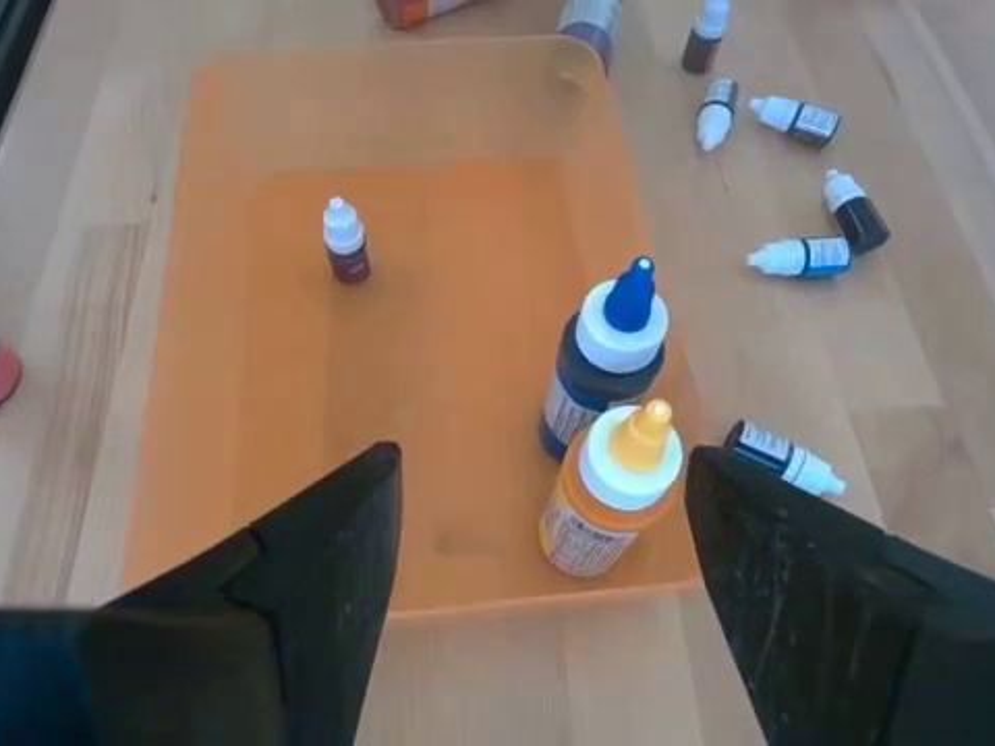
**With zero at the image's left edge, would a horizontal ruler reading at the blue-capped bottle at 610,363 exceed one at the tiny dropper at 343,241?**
Yes.

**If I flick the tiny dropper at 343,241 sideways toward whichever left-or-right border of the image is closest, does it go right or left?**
Left.

